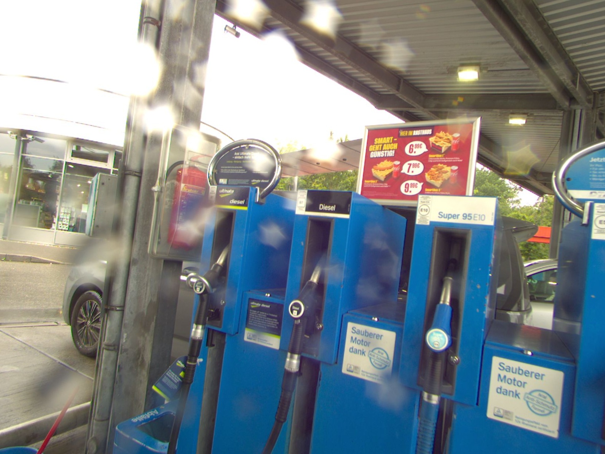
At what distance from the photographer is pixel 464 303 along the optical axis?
2.18m

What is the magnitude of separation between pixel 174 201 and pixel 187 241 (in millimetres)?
203

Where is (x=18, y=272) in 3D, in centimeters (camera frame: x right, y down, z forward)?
(-617, 95, 803)

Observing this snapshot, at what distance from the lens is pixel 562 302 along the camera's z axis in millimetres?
1321

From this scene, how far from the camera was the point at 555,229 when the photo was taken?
1.25 m

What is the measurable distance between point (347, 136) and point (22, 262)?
10776 mm

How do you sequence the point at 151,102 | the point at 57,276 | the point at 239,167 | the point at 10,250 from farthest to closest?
the point at 10,250
the point at 57,276
the point at 151,102
the point at 239,167

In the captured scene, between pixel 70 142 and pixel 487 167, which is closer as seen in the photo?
pixel 487 167

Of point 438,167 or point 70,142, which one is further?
point 70,142

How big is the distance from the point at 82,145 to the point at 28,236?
11.6 feet

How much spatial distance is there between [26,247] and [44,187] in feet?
27.1

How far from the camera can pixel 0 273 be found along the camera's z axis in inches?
298

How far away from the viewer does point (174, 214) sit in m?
1.73

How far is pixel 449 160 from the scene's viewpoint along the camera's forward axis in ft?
4.11

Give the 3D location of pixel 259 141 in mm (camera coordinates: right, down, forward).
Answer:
(-168, -316, 1443)

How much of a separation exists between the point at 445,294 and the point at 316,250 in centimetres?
94

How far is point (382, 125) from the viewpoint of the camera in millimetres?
1294

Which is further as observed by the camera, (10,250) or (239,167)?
(10,250)

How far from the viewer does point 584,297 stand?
4.27 feet

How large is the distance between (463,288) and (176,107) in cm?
191

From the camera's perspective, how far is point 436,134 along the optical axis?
4.02 ft

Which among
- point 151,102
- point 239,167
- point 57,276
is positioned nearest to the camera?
point 239,167

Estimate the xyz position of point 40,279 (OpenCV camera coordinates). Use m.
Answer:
(-5.41, 1.03, 7.63)
